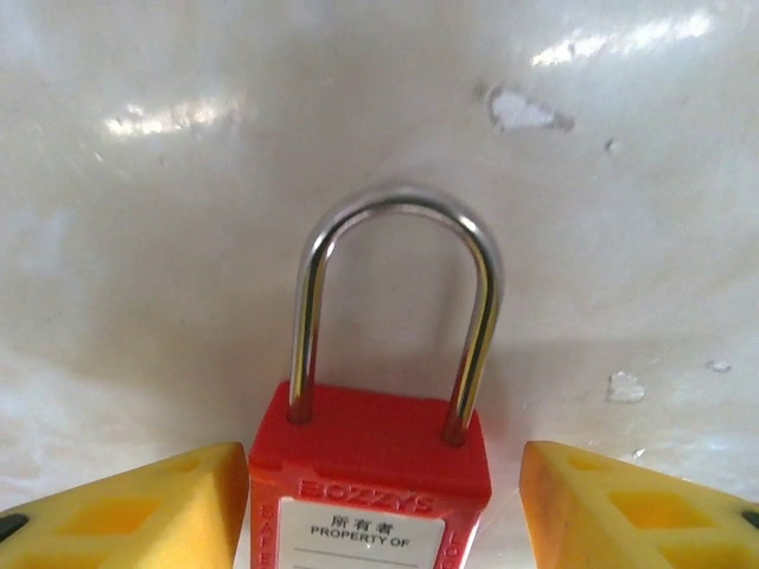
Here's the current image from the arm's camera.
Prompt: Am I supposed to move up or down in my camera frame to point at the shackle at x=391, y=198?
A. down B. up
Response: B. up

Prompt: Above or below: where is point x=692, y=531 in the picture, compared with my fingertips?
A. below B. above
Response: A. below

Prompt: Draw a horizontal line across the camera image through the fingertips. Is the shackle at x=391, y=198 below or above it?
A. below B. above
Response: B. above

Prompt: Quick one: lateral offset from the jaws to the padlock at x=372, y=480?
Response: Left: 0.2 centimeters.

